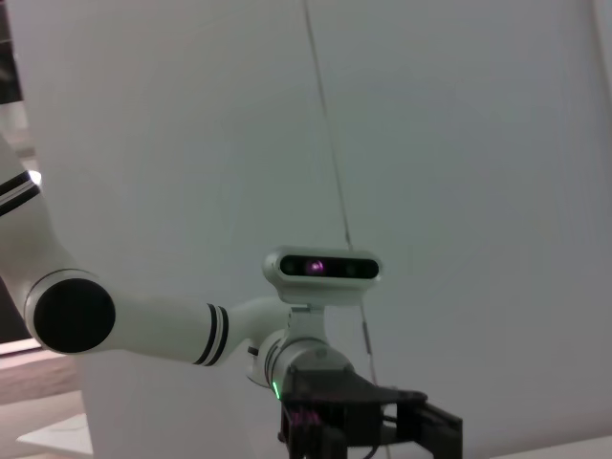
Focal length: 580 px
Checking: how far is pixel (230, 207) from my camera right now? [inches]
Approximately 30.7in

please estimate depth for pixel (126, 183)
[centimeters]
Approximately 78.4cm

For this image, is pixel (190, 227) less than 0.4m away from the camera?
No

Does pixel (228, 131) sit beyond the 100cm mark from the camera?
No

